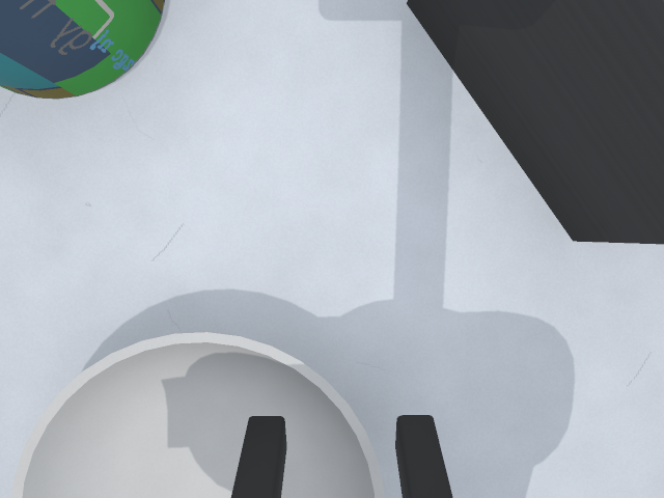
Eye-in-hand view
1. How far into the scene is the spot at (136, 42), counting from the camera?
Approximately 14.7 cm.
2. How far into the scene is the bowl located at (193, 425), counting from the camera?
Approximately 16.0 cm.
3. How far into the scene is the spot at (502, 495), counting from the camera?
Approximately 16.8 cm.
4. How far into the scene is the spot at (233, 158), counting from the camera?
Approximately 16.1 cm.
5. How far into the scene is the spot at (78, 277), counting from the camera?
Approximately 16.1 cm.
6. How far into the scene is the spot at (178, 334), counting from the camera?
Approximately 13.8 cm.
